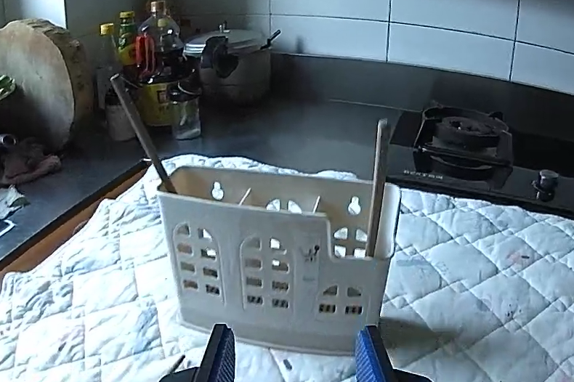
Checking: how far is the round wooden chopping block at (x=47, y=64) from the stove at (x=463, y=153)? Answer: 824 millimetres
Which is further off, the stove at (x=463, y=153) or the white quilted cloth at (x=508, y=307)? Answer: the stove
I need the width of the white plastic utensil holder at (x=269, y=258). Answer: 181 millimetres
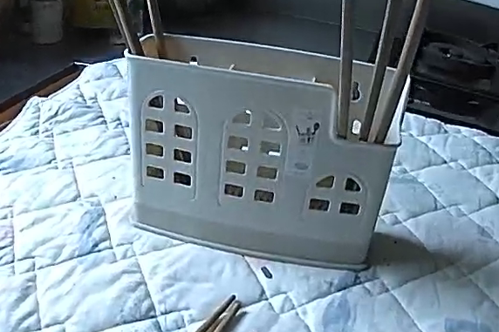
I need the width of the white slotted utensil holder at (x=239, y=163). Answer: 185 millimetres
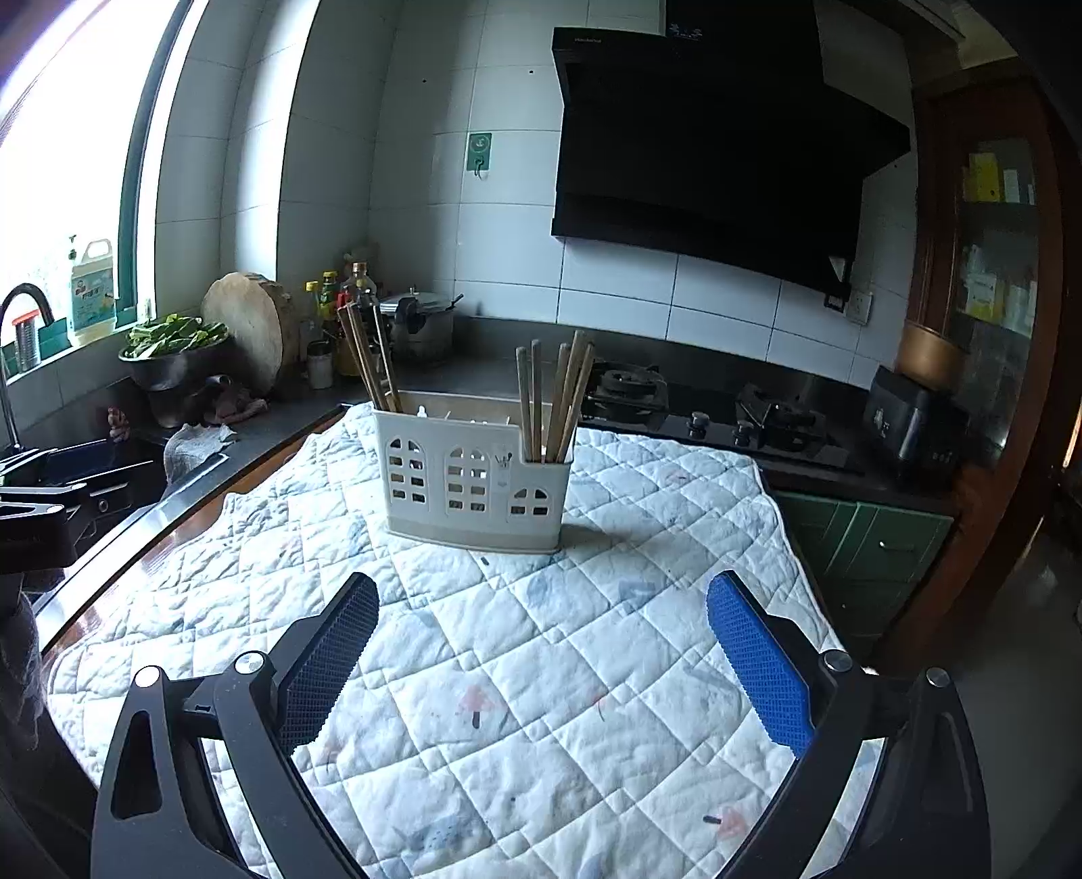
I need the width of the white utensil holder at (x=460, y=483). Answer: 183 millimetres
